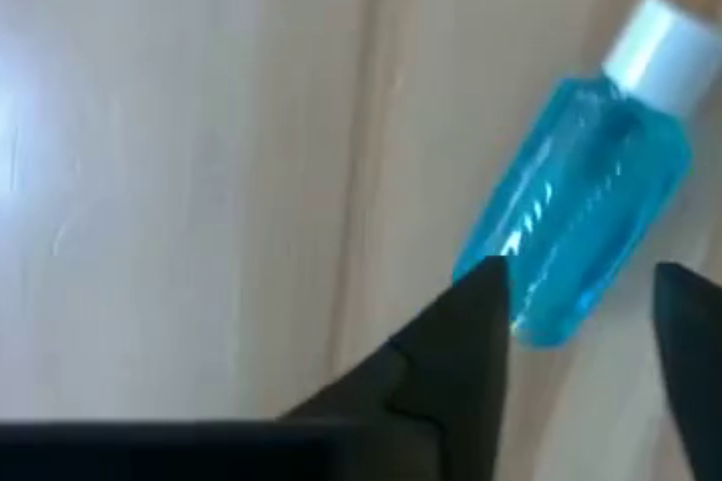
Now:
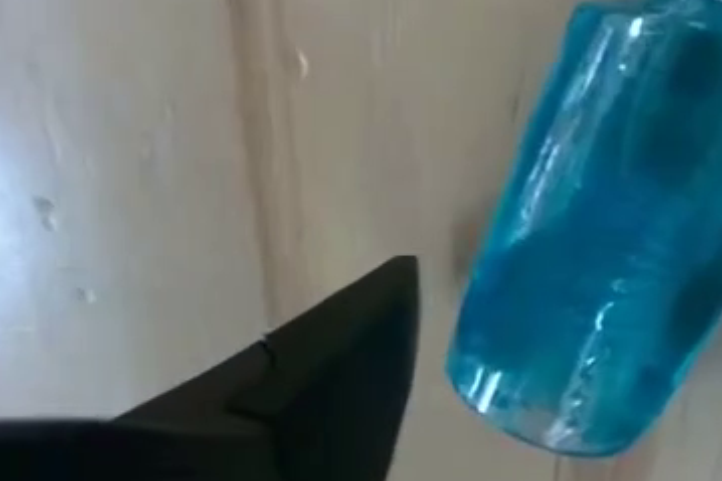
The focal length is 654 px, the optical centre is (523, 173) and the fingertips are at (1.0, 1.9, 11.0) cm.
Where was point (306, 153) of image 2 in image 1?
[390, 136]
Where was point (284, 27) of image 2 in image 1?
[393, 61]
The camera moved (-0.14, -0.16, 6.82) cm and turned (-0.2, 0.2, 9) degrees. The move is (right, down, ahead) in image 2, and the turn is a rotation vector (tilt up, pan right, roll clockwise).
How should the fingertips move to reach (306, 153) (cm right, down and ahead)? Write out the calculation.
Match in image 1: (390, 136)
Lens distortion: small
Corrected for the turn = (390, 136) rotated by (0.2, -0.2, -9) degrees = (383, 155)
Shift in x = 383 − 306 = 77 px
Pixels from centre = 383 − 523 = -140 px
Depth = (focal length × move right − pixels from centre × move ahead) / shift = (654 × (-0.14) − (-140) × 6.82) / 77 = (-91.56 − (-954.8)) / 77 = 863.24 / 77 = 11.2 cm
Right of the camera = (x − centre x) × depth / focal length = (306 − 523) × 11.2 / 654 = -3.7 cm
Down from the camera = (y − centre y) × depth / focal length = (153 − 173) × 11.2 / 654 = -0.3 cm
Offset = (right, down, depth) − fingertips = (-3.7, -0.3, 11.2) − (1.0, 1.9, 11.0) = (-4.7, -2.2, 0.2) cm
Between the fingers? no
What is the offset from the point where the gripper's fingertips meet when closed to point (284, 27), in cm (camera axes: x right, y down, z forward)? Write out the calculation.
Match in image 1: (393, 61)
Lens distortion: small
Corrected for the turn = (393, 61) rotated by (0.2, -0.2, -9) degrees = (374, 81)
Shift in x = 374 − 284 = 90 px
Pixels from centre = 374 − 523 = -149 px
Depth = (focal length × move right − pixels from centre × move ahead) / shift = (654 × (-0.14) − (-149) × 6.82) / 90 = (-91.56 − (-1016.18)) / 90 = 924.62 / 90 = 10.3 cm
Right of the camera = (x − centre x) × depth / focal length = (284 − 523) × 10.3 / 654 = -3.8 cm
Down from the camera = (y − centre y) × depth / focal length = (27 − 173) × 10.3 / 654 = -2.3 cm
Offset = (right, down, depth) − fingertips = (-3.8, -2.3, 10.3) − (1.0, 1.9, 11.0) = (-4.8, -4.2, -0.7) cm
Between the fingers? no
